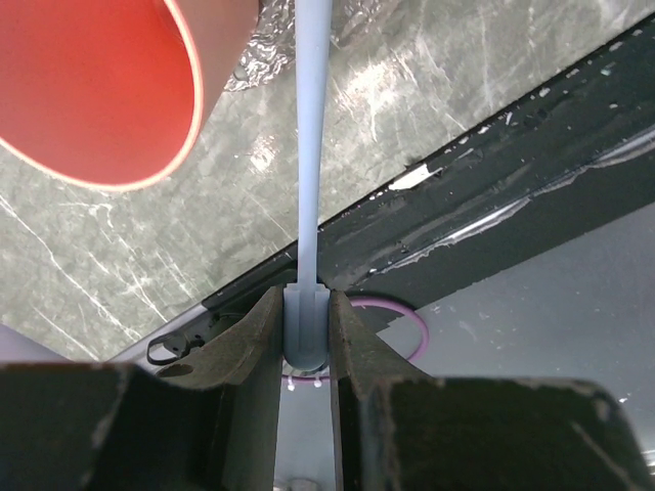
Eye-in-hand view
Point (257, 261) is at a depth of 13.7 in.
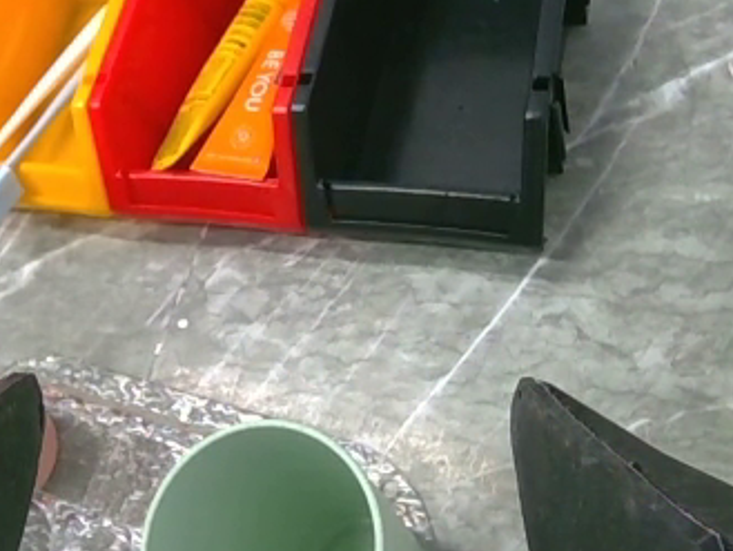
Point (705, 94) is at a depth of 17.6 in.
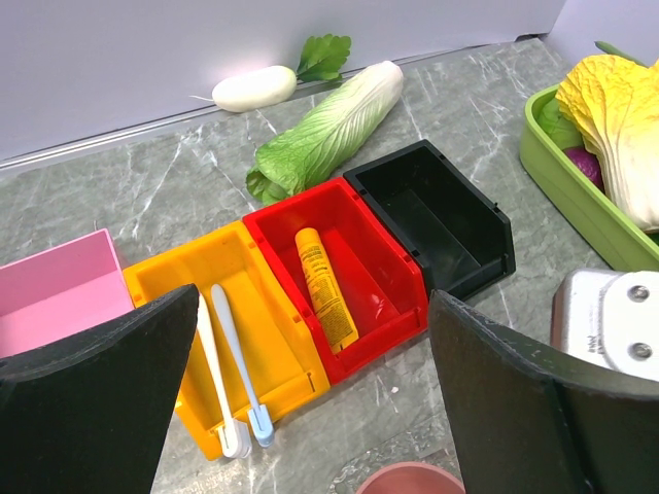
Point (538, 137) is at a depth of 19.6 in.
